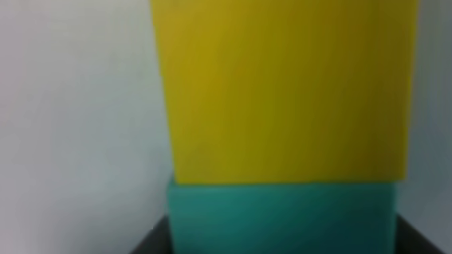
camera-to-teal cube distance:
3.7 inches.
